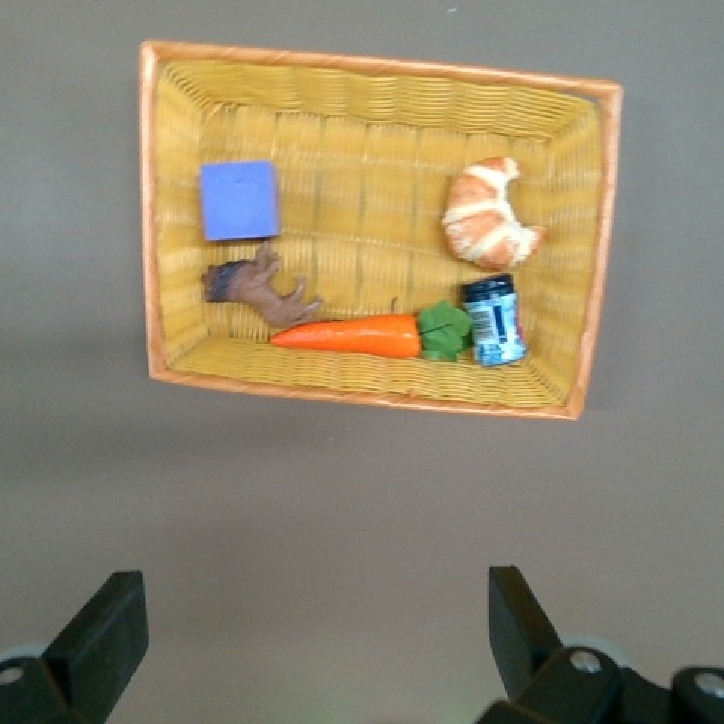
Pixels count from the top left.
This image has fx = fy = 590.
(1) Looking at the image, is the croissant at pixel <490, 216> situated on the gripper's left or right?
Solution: right
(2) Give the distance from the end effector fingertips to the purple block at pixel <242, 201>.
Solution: 39.0 cm
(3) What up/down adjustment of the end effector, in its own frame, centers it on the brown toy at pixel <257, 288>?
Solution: 8.5 cm up
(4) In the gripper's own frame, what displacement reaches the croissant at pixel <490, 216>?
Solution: 12.9 cm to the right, then 14.7 cm up, then 35.8 cm forward
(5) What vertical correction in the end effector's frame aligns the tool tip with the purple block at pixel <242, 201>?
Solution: 15.8 cm up
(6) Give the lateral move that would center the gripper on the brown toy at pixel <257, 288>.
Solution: 7.8 cm to the left
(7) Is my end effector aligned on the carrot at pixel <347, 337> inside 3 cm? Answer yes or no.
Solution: no
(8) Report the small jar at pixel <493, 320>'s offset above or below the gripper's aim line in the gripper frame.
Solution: 5.7 cm up
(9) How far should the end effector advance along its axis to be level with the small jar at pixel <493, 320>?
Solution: 36.3 cm
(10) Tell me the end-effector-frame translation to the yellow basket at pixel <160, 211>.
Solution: 15.4 cm to the left, then 15.0 cm up, then 35.4 cm forward
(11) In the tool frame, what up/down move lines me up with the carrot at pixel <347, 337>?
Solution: 4.1 cm up
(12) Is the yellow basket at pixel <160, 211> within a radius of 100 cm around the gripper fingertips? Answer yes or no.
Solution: yes
